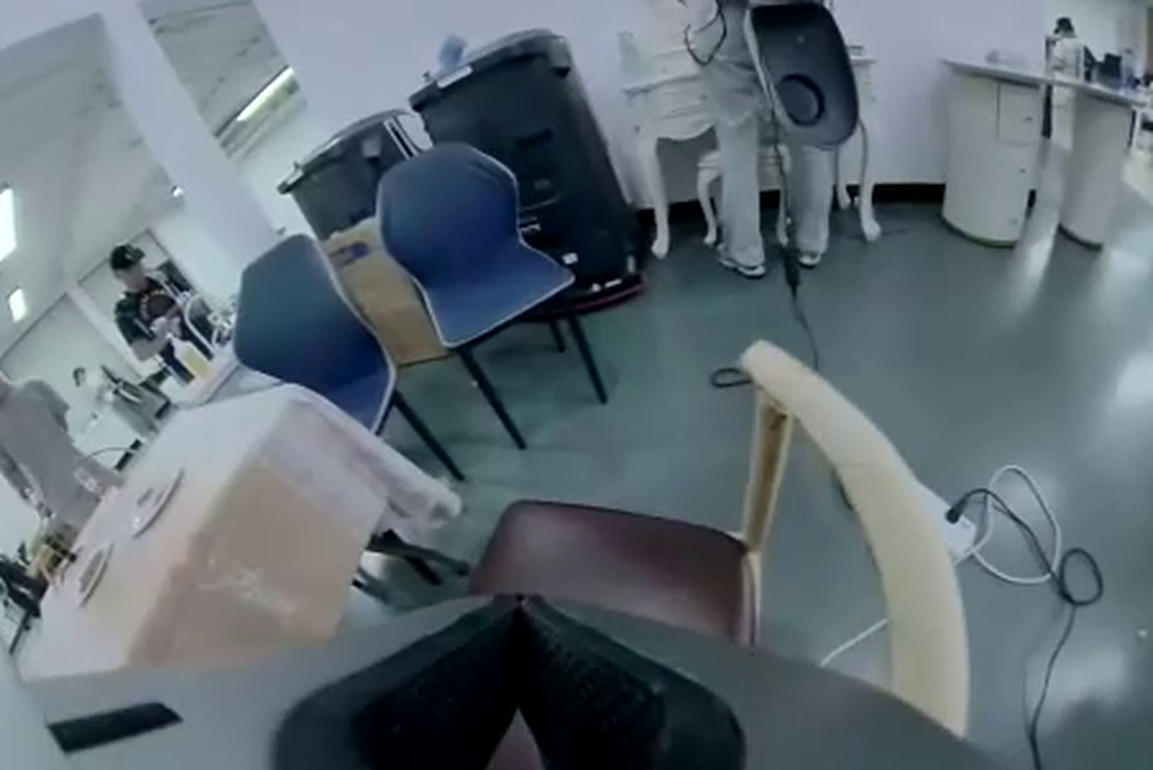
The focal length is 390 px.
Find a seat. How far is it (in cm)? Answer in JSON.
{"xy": [446, 203], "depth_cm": 108.9}
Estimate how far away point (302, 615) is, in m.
0.517
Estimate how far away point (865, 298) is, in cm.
107.4
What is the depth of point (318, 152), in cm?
137.5
